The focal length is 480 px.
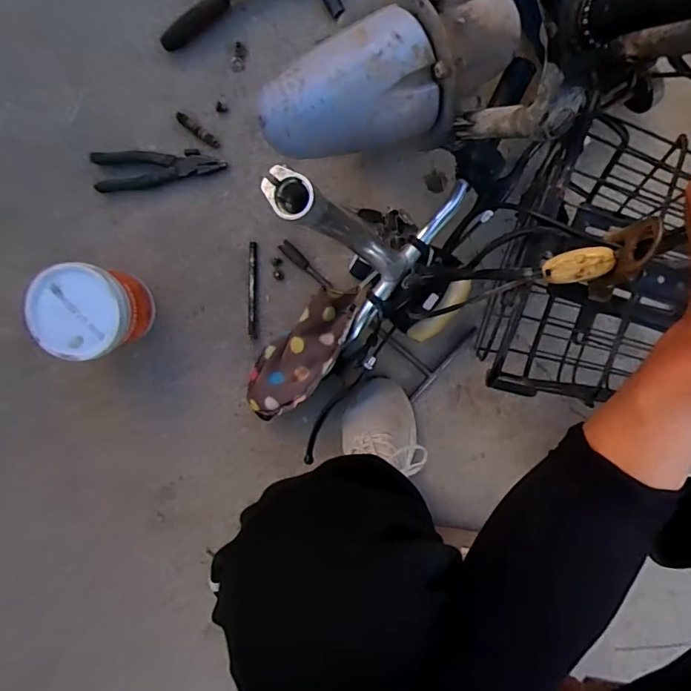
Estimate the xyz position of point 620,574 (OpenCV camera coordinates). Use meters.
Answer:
(0.158, 0.132, 0.273)

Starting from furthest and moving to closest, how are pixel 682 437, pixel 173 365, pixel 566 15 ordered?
pixel 173 365, pixel 566 15, pixel 682 437

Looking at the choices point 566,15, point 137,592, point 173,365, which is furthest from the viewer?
point 137,592

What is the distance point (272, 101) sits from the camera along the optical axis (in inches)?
16.79

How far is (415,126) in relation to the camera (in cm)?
44.2

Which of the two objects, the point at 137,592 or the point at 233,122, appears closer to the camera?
the point at 233,122

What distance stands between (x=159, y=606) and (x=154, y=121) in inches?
31.23

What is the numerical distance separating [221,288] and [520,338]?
1.457 ft

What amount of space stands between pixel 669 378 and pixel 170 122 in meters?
0.697

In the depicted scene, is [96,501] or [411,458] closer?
[411,458]

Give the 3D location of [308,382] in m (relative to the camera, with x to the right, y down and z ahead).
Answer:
(-0.050, 0.049, 0.640)

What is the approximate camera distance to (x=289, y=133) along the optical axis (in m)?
0.435

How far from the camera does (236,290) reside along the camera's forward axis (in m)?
0.696

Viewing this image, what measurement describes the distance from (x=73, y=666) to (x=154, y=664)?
0.125 m

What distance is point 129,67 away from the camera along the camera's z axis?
69.2 cm

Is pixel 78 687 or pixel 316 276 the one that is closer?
pixel 316 276

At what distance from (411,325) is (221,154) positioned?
370 millimetres

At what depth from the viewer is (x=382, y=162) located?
0.682 meters

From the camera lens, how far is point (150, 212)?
702 millimetres

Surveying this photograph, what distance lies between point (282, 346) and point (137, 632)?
573 mm

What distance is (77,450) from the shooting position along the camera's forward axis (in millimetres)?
738

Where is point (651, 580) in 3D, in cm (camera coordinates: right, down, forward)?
(49.2, 37.9, 76.6)

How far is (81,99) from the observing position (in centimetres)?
71.0
